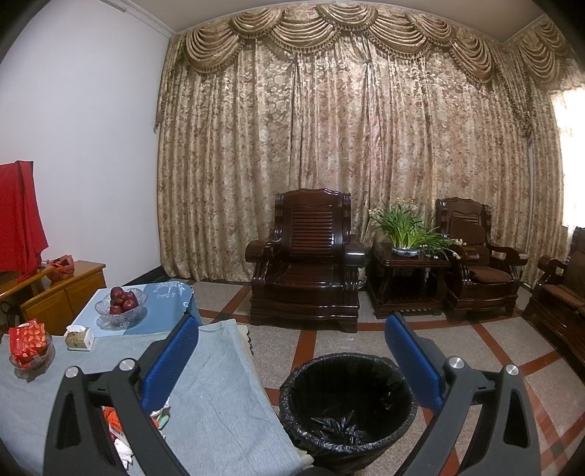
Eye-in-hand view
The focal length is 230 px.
* **distance camera to point 402,147:** 2.01m
* **point 162,90 observed depth:** 2.13m
* **depth at point 165,142:** 2.33m
